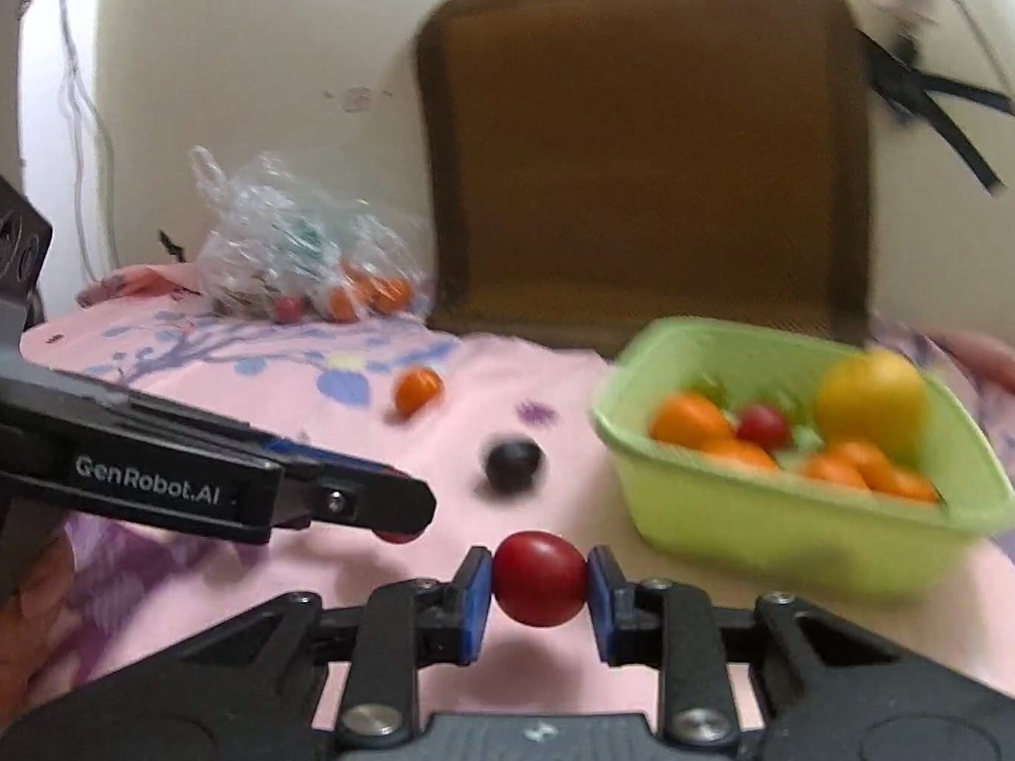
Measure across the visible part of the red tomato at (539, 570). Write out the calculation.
Physical span ≈ 2.4 cm
Endpoints: (539, 531), (539, 627)
Span in the image = 627 − 531 = 96 px
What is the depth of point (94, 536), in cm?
19.8
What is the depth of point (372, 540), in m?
0.21
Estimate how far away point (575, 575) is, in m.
0.13
